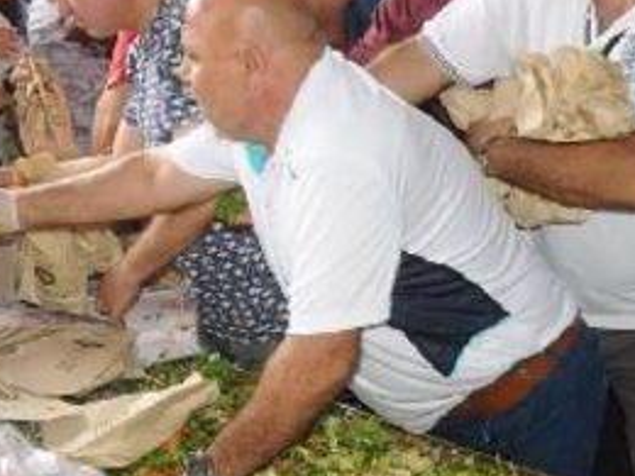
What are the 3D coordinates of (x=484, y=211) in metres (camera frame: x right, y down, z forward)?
(0.41, -0.07, 2.79)

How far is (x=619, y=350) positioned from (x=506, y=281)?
0.60m

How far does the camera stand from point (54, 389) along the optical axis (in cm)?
297

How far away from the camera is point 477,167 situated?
2990mm

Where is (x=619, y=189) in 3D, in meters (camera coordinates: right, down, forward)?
(0.73, -0.12, 2.78)

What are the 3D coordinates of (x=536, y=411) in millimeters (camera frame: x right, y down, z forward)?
(549, 434, 2906)

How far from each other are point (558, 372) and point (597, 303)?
35 cm

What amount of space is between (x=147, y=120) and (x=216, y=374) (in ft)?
2.72

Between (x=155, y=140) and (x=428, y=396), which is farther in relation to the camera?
(x=155, y=140)

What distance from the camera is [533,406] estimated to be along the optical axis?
114 inches

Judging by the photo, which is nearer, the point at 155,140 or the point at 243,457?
the point at 243,457

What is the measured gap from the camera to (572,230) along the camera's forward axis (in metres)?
3.10

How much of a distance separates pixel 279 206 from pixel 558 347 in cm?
83

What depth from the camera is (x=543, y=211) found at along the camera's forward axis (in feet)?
9.81

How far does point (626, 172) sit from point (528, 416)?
660 millimetres

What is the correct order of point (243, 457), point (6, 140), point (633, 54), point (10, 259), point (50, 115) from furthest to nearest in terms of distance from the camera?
point (6, 140) > point (50, 115) > point (10, 259) > point (633, 54) > point (243, 457)

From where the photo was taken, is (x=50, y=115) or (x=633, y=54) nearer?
(x=633, y=54)

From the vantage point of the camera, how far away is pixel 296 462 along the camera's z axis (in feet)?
9.03

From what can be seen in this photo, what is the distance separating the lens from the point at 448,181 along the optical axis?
8.88ft

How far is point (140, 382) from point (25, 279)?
1.74ft

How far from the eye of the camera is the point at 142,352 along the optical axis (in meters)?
3.32

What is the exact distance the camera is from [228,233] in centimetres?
327

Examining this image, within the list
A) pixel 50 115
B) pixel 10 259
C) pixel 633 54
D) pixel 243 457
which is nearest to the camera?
pixel 243 457
